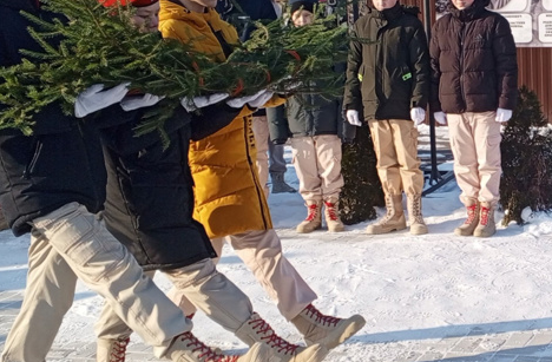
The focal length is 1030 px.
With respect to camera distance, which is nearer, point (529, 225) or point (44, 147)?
point (44, 147)

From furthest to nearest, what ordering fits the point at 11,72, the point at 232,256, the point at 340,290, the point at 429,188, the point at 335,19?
the point at 429,188 > the point at 232,256 > the point at 340,290 > the point at 335,19 > the point at 11,72

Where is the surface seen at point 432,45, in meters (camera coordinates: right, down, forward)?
(1.16, -1.00, 7.65)

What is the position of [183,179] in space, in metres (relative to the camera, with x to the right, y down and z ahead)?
(-0.40, -0.01, 4.46)

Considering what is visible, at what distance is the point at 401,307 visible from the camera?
5823mm

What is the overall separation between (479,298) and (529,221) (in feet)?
6.30

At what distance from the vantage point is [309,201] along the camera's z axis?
795 centimetres

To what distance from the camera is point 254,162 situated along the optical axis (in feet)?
16.0

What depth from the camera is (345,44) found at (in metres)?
4.76

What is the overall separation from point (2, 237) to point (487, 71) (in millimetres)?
4067

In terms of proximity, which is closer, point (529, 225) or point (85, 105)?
point (85, 105)

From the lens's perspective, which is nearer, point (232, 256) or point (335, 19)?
point (335, 19)

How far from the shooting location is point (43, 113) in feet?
12.8

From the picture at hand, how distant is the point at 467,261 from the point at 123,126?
10.2 feet

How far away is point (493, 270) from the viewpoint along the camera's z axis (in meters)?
6.44

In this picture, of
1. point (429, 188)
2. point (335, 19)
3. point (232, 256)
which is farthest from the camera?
point (429, 188)

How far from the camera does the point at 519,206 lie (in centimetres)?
765

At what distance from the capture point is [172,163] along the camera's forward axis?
439 centimetres

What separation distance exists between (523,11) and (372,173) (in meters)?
2.31

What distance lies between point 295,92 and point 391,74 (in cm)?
315

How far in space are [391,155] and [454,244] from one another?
0.93 meters

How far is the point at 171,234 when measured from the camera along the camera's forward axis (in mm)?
4330

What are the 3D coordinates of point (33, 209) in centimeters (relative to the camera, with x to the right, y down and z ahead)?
(-93, 11, 392)
